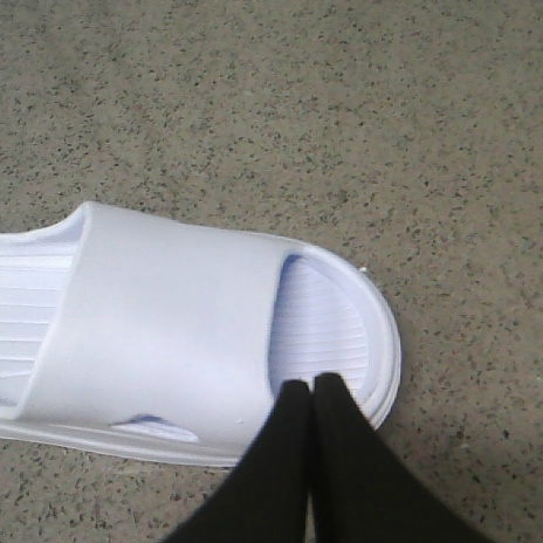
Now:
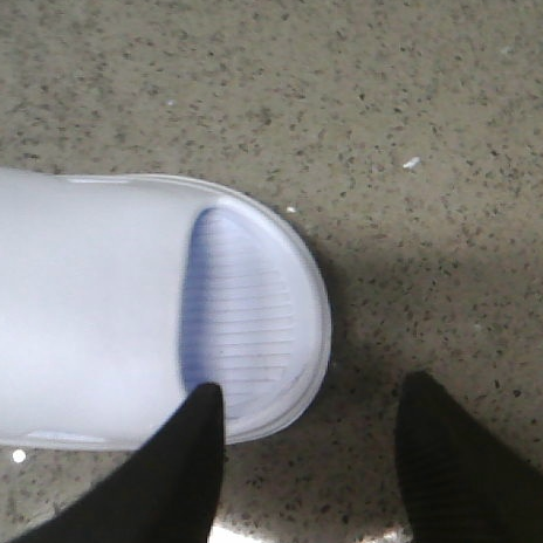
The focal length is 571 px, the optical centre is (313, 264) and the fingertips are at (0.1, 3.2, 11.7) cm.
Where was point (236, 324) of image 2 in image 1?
[315, 353]
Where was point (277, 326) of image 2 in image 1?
[351, 355]
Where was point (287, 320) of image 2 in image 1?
[360, 350]
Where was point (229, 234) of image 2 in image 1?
[311, 279]
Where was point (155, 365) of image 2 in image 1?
[248, 366]
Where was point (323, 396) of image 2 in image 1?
[391, 431]
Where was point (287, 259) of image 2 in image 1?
[361, 296]
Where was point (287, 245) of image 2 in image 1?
[362, 285]
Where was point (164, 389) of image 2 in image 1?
[255, 387]
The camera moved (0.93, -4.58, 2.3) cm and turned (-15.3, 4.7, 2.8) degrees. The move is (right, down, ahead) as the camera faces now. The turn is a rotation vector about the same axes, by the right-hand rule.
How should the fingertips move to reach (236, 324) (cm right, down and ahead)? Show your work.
Match in image 1: (315, 353)
Lens distortion: small
Corrected for the turn = (315, 353) rotated by (15.3, -4.7, -2.8) degrees = (269, 201)
Parallax in y = 201 - 324 = -123 px
Pixels from centre = 201 - 264 = -63 px
Depth = (focal length * move down - pixels from centre * move ahead) / parallax = (571 * (-4.58) - (-63) * 2.3) / (-123) = (-2615.18 - (-144.9)) / (-123) = -2470.28 / (-123) = 20.1 cm
Right of the camera = (x - centre x) * depth / focal length = (236 - 313) * 20.1 / 571 = -2.7 cm
Down from the camera = (y - centre y) * depth / focal length = (324 - 264) * 20.1 / 571 = 2.1 cm
Offset = (right, down, depth) - fingertips = (-2.7, 2.1, 20.1) - (0.1, 3.2, 11.7) = (-2.8, -1.1, 8.4) cm
Between the fingers? no
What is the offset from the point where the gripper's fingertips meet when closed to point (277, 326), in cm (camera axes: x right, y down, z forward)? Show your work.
Match in image 1: (351, 355)
Lens distortion: small
Corrected for the turn = (351, 355) rotated by (15.3, -4.7, -2.8) degrees = (304, 201)
Parallax in y = 201 - 326 = -125 px
Pixels from centre = 201 - 264 = -63 px
Depth = (focal length * move down - pixels from centre * move ahead) / parallax = (571 * (-4.58) - (-63) * 2.3) / (-125) = (-2615.18 - (-144.9)) / (-125) = -2470.28 / (-125) = 19.8 cm
Right of the camera = (x - centre x) * depth / focal length = (277 - 313) * 19.8 / 571 = -1.2 cm
Down from the camera = (y - centre y) * depth / focal length = (326 - 264) * 19.8 / 571 = 2.1 cm
Offset = (right, down, depth) - fingertips = (-1.2, 2.1, 19.8) - (0.1, 3.2, 11.7) = (-1.3, -1.1, 8.1) cm
Between the fingers? no
